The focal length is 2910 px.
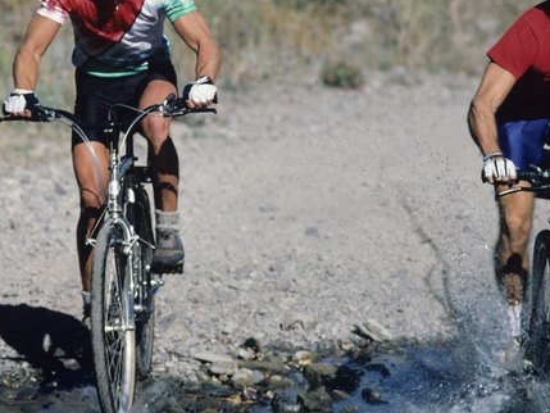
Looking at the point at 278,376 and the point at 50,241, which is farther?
the point at 50,241

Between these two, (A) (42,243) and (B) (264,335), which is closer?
(B) (264,335)

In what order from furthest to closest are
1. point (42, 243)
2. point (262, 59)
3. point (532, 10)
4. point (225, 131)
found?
point (262, 59), point (225, 131), point (42, 243), point (532, 10)

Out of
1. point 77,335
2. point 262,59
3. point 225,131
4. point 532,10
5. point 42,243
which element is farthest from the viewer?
point 262,59

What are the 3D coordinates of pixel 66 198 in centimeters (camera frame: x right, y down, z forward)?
(-147, -6, 2053)

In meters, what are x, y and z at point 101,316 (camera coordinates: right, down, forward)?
(-0.69, 0.44, 11.71)

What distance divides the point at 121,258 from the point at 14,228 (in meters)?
6.82

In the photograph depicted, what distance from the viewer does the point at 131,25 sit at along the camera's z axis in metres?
13.1

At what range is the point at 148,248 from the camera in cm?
1326

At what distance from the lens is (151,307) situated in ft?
43.7

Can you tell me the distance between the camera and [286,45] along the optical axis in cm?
3091

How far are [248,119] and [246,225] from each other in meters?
6.98

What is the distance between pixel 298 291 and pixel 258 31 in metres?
14.7

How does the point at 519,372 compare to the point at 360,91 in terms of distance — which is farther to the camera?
the point at 360,91

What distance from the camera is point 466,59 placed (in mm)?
31488

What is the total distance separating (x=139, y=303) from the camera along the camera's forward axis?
12.8 metres

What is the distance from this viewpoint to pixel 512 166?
1089cm

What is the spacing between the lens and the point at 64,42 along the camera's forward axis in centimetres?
2845

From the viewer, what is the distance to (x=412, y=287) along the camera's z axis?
54.2 feet

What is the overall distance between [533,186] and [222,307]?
4.74 metres

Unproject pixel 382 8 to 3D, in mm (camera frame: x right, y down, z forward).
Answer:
(1255, -2308, 33904)

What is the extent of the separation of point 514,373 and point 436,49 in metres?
19.2

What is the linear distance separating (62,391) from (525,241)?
2.17 meters
